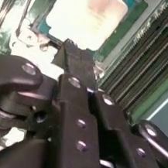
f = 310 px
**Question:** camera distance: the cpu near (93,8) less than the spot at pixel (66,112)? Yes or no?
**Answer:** no

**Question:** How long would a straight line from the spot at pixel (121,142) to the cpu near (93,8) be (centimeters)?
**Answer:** 12.2 centimeters

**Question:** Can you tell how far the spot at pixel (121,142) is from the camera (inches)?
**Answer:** 3.9 inches

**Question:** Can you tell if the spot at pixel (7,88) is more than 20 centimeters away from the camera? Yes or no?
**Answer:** no

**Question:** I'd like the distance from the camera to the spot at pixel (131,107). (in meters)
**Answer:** 0.253 meters

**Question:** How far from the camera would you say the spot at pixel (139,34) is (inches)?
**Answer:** 8.7 inches

